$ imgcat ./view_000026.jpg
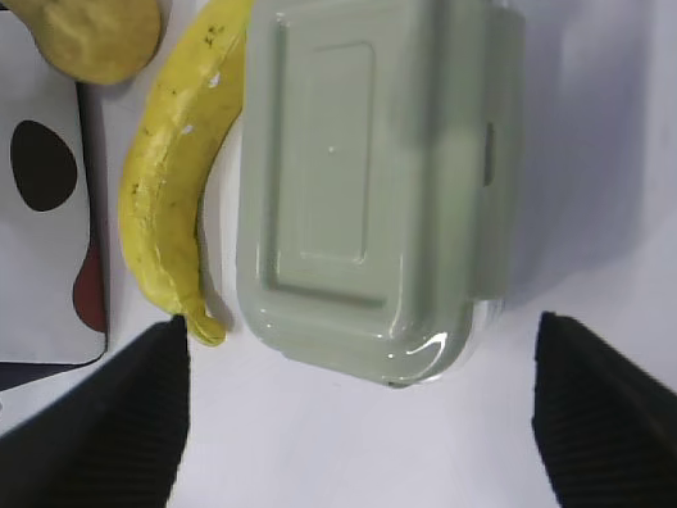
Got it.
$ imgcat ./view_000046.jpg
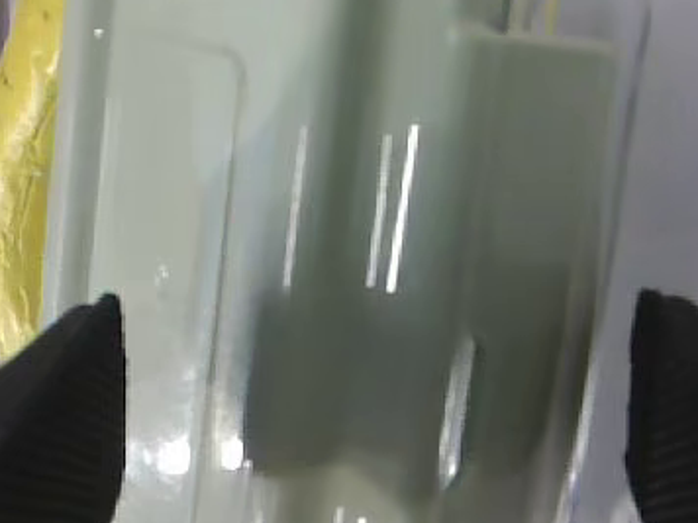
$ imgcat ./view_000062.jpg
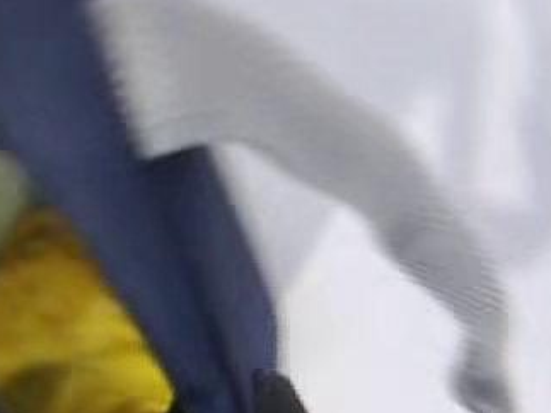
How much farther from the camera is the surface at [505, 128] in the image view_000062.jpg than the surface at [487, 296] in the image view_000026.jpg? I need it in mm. 80 mm
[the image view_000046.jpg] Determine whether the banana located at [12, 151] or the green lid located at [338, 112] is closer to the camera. the green lid
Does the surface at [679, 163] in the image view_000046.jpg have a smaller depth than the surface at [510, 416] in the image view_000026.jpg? yes
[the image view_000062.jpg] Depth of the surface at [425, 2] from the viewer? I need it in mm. 270 mm
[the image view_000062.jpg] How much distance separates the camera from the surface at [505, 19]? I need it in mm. 265 mm
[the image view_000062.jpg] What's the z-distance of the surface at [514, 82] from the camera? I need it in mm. 262 mm
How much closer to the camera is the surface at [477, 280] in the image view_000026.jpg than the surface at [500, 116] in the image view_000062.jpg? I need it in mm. 84 mm
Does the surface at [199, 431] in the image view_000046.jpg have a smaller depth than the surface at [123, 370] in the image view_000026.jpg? no
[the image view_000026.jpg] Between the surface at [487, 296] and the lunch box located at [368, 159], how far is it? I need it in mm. 55 mm
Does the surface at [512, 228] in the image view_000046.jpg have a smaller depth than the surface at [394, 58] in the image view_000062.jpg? yes
